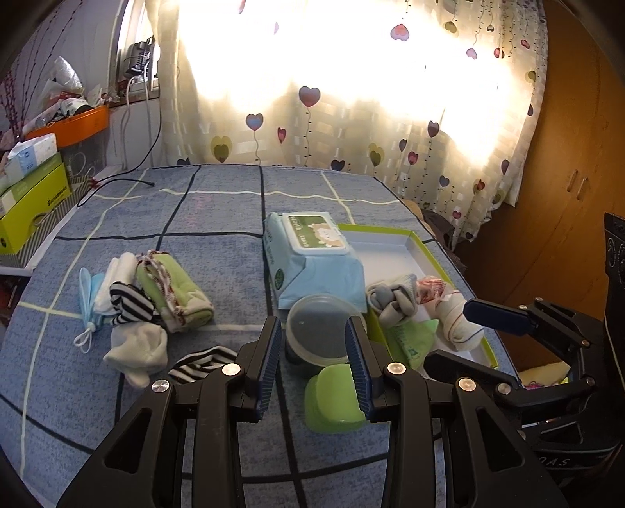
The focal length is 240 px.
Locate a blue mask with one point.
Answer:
(88,289)

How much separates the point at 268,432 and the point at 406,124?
796 millimetres

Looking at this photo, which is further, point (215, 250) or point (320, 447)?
point (215, 250)

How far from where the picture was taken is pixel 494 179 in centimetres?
70.6

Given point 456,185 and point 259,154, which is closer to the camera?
point 259,154

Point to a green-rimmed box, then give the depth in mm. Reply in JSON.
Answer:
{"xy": [420, 249], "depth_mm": 384}

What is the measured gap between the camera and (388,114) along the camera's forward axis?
60.5 cm

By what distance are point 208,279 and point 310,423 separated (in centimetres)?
20.8

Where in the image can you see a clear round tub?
(319,330)

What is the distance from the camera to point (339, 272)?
0.250m

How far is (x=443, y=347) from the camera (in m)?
0.260

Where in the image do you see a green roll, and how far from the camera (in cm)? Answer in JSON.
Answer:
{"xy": [176, 289], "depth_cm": 22.3}

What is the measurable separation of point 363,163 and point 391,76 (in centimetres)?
31.8

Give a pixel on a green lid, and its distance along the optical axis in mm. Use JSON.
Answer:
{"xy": [336, 399], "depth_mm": 151}

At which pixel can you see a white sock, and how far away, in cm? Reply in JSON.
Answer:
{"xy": [136, 349], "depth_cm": 15.5}

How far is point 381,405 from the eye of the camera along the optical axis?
66 mm

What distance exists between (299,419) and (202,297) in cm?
15.6

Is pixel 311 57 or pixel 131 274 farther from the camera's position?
pixel 311 57

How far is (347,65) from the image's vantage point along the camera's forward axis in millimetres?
507

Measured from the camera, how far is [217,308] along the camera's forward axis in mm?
254

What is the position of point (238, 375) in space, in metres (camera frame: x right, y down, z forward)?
(-0.025, 0.039, 0.075)

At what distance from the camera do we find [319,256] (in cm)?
24.6

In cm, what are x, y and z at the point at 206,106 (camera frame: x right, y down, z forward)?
(-26.8, -40.0, 48.0)
